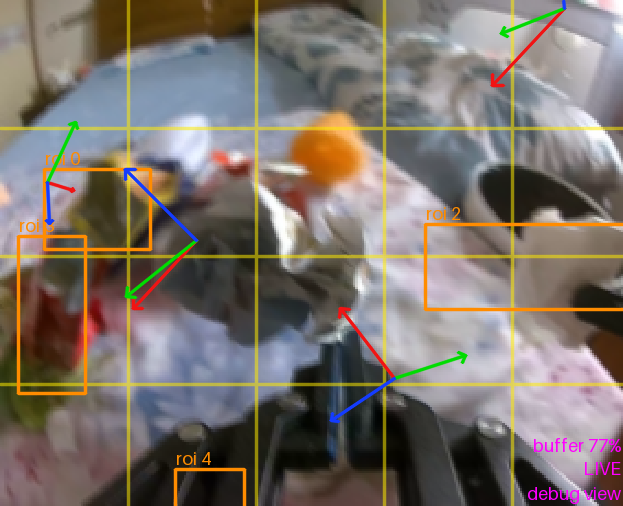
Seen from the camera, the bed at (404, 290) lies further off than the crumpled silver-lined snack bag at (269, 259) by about 0.10 meters.
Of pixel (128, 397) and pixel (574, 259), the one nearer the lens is pixel (574, 259).
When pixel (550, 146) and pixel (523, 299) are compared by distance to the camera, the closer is pixel (523, 299).
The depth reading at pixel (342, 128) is 0.28 meters.
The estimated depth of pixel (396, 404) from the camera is 0.07 meters.
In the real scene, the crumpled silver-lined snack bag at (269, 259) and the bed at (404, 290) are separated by 0.13 meters, point to point.
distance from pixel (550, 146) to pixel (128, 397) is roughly 0.59 meters
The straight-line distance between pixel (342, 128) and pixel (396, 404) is 0.26 meters.
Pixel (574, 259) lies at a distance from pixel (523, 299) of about 0.03 meters.
